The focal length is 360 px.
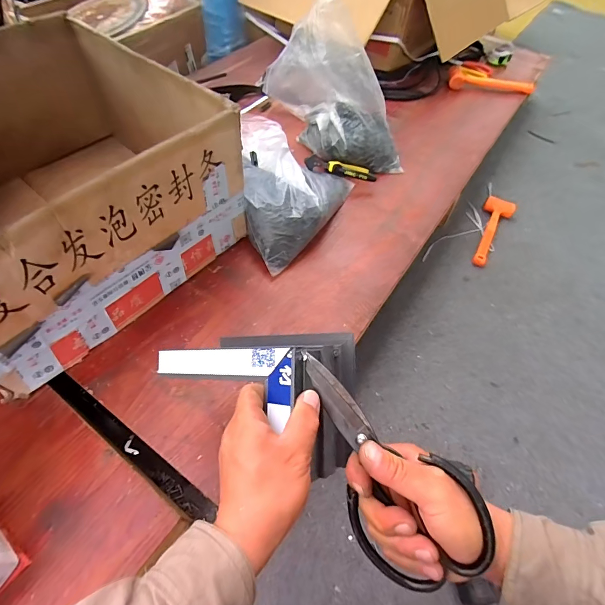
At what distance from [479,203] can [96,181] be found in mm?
1047

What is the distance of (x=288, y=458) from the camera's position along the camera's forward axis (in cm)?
28.2

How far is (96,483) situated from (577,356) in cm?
98.5

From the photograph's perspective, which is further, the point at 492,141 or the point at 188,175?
the point at 492,141

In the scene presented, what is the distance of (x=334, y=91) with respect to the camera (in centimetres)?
85.8

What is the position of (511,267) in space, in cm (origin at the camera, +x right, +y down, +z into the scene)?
(56.6, -9.6, 100.2)

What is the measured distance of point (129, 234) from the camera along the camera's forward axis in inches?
20.57

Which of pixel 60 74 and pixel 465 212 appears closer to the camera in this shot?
pixel 60 74

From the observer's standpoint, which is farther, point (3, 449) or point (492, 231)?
point (492, 231)

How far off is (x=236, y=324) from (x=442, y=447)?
0.463 metres

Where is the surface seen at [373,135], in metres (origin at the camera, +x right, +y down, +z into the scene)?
(0.170, -0.399, 0.870)

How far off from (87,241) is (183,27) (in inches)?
39.11

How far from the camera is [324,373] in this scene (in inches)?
12.99

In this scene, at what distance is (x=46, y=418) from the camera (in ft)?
1.779

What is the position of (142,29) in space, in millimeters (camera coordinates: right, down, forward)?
(-462, -785, 1028)

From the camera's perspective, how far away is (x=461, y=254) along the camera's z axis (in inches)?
39.27

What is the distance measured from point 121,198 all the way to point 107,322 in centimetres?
22.3

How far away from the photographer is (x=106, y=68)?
72.3 centimetres

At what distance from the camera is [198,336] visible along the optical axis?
2.063ft

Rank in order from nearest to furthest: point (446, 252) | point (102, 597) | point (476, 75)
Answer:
point (102, 597)
point (446, 252)
point (476, 75)

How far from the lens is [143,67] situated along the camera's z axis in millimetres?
623

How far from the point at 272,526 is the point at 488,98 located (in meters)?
1.418

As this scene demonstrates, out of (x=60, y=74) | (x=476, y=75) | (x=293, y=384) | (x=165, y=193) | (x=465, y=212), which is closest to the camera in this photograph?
(x=293, y=384)
